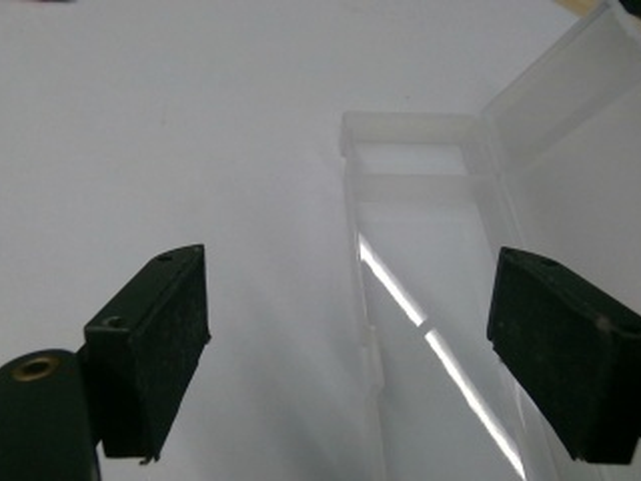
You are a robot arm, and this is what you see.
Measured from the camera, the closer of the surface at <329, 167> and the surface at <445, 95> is the surface at <329, 167>.
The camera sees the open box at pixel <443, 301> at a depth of 20cm.
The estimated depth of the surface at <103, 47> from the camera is 27cm.
